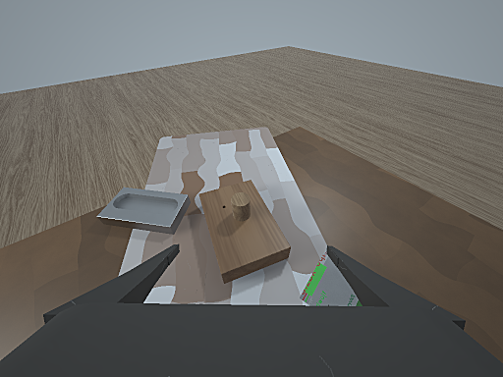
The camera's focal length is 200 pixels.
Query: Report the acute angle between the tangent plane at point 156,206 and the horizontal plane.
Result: approx. 0°
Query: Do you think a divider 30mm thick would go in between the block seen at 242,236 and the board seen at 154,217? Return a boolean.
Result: false
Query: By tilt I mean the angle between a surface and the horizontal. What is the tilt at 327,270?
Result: approx. 18°
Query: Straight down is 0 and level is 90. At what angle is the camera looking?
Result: approx. 46°
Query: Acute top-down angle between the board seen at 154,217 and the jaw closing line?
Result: approx. 9°
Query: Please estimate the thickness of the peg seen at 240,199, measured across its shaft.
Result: approx. 24mm
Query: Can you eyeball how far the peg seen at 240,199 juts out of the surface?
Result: approx. 30mm
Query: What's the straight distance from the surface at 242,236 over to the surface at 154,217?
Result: approx. 130mm
